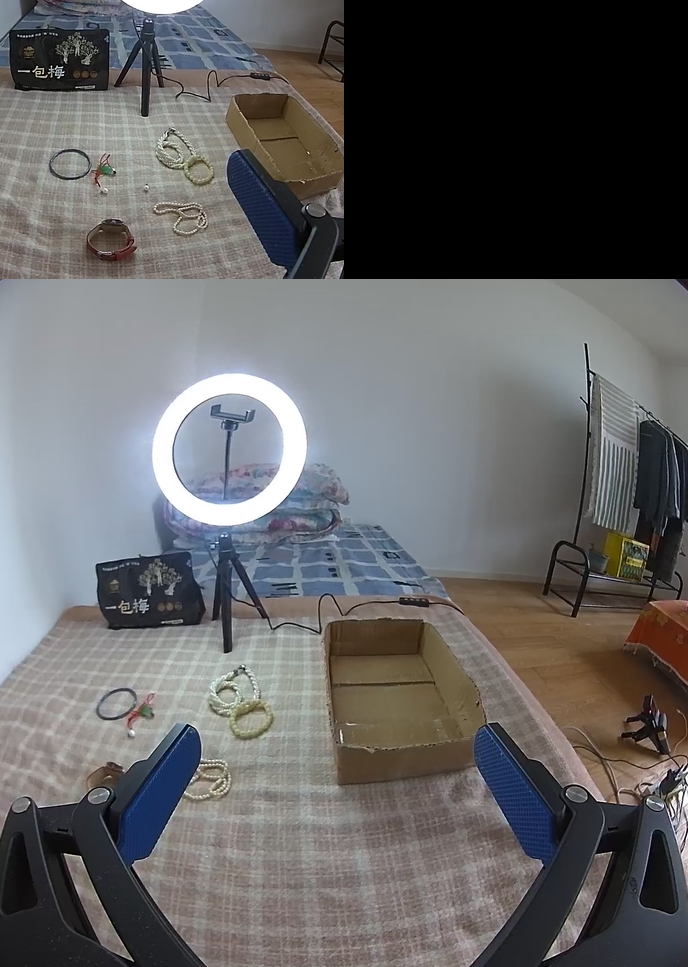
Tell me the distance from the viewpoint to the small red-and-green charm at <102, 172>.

45.3 cm from the camera.

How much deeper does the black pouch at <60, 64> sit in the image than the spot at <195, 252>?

by 21.4 cm

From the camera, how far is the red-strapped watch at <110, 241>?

Looks like 36.1 cm.

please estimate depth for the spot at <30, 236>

About 33.0 cm from the camera.

